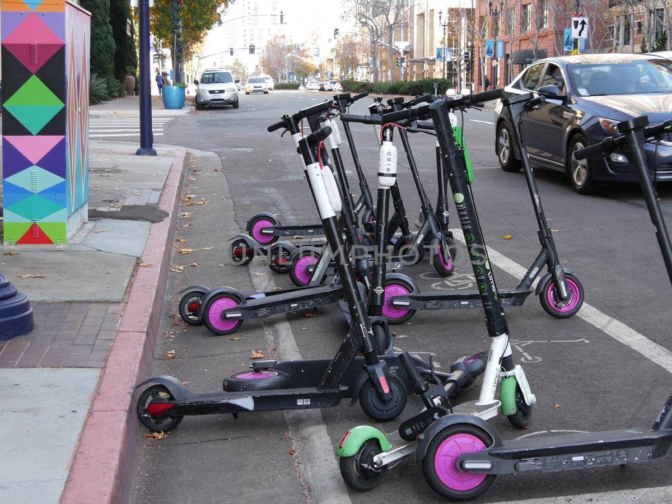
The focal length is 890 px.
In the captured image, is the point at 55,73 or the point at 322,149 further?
the point at 55,73

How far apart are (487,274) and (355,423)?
38.5 inches

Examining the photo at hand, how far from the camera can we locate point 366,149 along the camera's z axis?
17.9 m

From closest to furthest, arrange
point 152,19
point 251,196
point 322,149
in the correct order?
point 322,149, point 251,196, point 152,19

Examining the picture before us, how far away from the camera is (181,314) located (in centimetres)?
589

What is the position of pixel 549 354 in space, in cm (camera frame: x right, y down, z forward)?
(125, 60, 517)

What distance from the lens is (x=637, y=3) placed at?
140ft

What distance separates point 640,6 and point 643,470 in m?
56.6

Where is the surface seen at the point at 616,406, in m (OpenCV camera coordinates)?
(1.37, 0.76, 4.31)

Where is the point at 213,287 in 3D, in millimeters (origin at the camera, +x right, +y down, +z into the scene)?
(-972, 278, 7078)

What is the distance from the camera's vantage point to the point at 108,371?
452 centimetres

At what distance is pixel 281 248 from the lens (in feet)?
24.1

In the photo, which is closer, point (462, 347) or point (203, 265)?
point (462, 347)

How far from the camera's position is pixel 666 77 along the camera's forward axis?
38.7 feet

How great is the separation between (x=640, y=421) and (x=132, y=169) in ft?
35.5

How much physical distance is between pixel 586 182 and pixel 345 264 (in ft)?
25.1

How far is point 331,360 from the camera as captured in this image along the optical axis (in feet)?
14.0

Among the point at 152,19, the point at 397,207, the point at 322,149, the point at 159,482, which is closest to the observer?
the point at 159,482

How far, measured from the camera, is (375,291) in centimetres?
484

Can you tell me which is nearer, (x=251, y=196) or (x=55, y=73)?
(x=55, y=73)

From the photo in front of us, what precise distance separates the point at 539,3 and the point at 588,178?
169 ft

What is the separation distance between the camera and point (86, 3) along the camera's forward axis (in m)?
39.7

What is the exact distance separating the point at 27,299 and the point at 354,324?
2221 millimetres
